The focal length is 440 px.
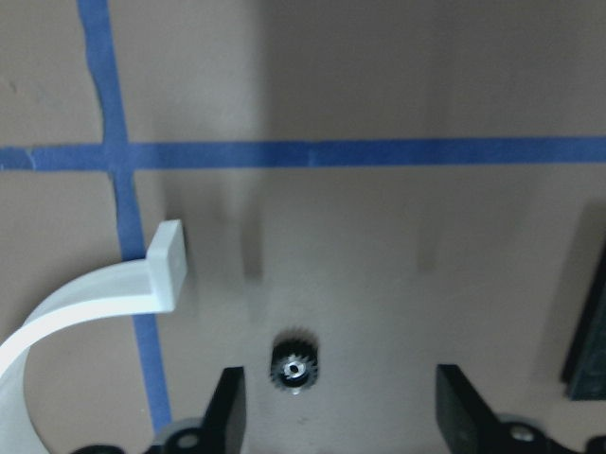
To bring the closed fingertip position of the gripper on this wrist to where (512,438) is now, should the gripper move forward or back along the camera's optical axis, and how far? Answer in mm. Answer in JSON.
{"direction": "back", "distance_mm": 55}

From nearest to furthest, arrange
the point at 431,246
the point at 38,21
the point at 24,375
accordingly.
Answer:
the point at 38,21 → the point at 431,246 → the point at 24,375

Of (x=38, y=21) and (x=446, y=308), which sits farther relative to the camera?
(x=446, y=308)

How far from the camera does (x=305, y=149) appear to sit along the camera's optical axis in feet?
0.530

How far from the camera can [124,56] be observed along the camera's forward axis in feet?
0.484

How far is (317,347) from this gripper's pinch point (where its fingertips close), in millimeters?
37

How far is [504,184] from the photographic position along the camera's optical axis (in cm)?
16.8

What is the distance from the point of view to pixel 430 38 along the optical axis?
147 millimetres

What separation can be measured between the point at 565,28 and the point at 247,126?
11.3 cm

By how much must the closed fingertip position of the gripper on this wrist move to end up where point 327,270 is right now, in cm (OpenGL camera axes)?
(-0.4, 4.0, -2.1)

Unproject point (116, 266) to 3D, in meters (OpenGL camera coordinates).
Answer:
(-0.076, -0.015, -0.176)

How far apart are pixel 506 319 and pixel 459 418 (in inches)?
3.12

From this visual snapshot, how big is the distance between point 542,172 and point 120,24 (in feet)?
0.522

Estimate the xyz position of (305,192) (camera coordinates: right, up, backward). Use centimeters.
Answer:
(0.0, 1.4, -16.8)

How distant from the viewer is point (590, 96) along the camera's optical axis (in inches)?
6.14

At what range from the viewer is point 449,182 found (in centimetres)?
16.8

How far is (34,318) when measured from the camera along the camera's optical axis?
164mm

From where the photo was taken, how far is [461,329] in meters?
0.194

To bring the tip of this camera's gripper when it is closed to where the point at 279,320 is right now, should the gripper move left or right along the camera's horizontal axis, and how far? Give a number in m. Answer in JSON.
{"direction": "left", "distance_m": 0.024}

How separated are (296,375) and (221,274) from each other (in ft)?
0.185

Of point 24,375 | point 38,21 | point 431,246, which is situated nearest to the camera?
point 38,21

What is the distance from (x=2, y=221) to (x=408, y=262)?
16.1 centimetres

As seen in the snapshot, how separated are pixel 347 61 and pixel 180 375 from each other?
0.151 meters

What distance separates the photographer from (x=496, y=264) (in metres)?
0.182

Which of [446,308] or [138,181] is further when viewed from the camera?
[446,308]

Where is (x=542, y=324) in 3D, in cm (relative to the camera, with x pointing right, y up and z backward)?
(10.5, -4.3, -19.4)
